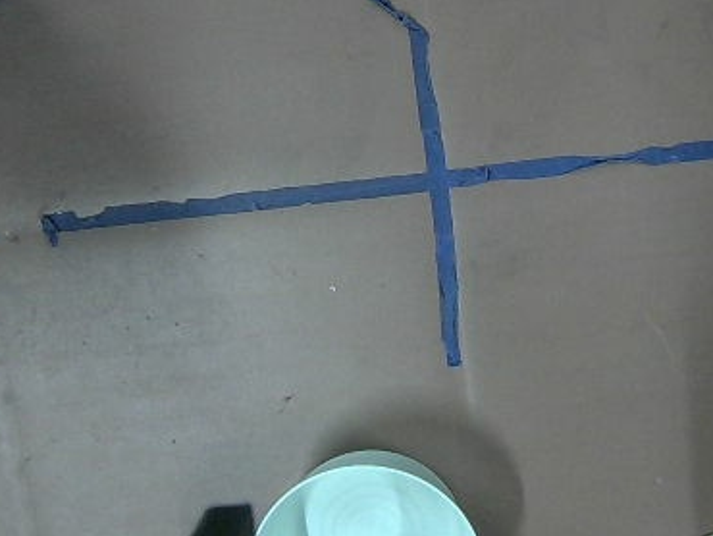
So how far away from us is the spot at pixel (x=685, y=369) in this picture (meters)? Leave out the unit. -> 0.471
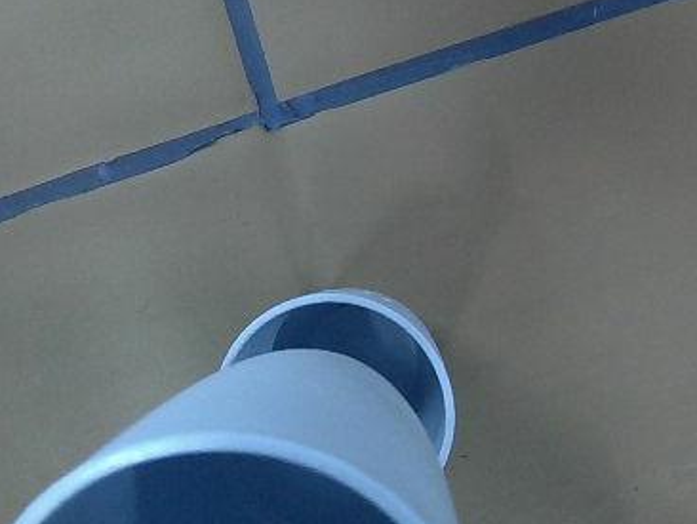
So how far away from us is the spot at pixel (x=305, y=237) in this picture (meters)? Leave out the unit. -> 0.384
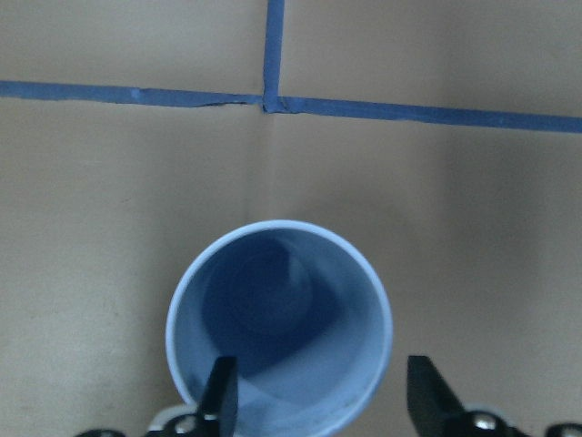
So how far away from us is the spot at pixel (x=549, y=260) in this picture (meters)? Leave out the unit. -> 0.259
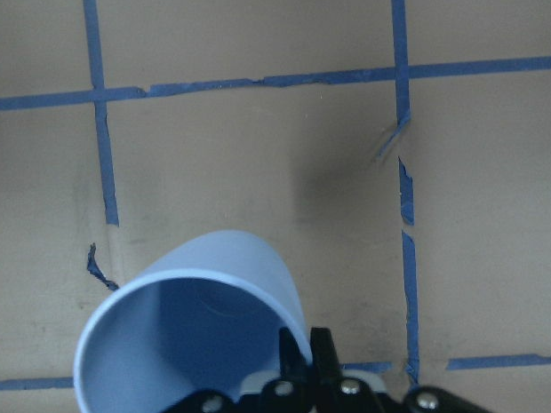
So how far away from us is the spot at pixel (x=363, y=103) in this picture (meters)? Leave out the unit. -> 0.317
